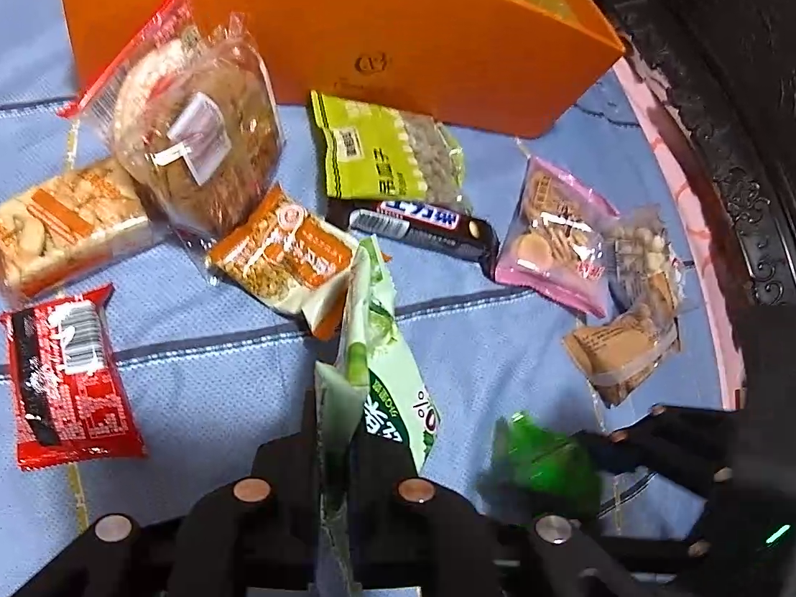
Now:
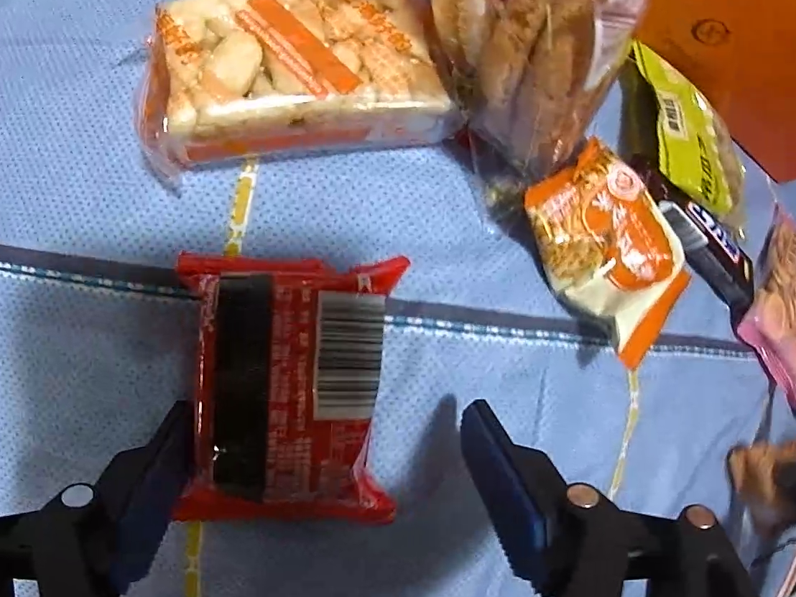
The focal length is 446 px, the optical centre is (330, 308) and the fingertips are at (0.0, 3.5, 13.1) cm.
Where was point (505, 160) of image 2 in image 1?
[206, 237]
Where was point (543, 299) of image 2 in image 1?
[263, 316]
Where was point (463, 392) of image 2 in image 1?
[223, 388]
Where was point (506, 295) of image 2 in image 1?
[231, 321]
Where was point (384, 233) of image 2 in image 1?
[142, 307]
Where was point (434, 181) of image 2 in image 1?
[167, 265]
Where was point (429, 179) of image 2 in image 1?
[163, 265]
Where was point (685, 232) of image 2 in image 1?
[384, 226]
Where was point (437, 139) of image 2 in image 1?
[160, 238]
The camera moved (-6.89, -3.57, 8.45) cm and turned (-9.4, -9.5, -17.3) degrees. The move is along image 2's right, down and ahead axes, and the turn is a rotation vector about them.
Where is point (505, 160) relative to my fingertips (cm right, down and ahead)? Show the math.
Same point in image 1: (206, 237)
Lens distortion: too large to triangulate
Depth by eye ~ 13.9 cm
Right of the camera ~ 6.0 cm
Down from the camera ~ -5.1 cm
From the fingertips = (right, down, depth) - fingertips = (6.0, -5.1, 13.9) - (0.0, 3.5, 13.1) = (6.0, -8.6, 0.8) cm
Between the fingers? no
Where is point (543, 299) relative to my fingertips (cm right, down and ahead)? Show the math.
Same point in image 1: (263, 316)
Lens distortion: too large to triangulate
Depth by eye ~ 14.7 cm
Right of the camera ~ 7.7 cm
Down from the camera ~ -0.3 cm
From the fingertips = (right, down, depth) - fingertips = (7.7, -0.3, 14.7) - (0.0, 3.5, 13.1) = (7.7, -3.8, 1.6) cm
Between the fingers? no
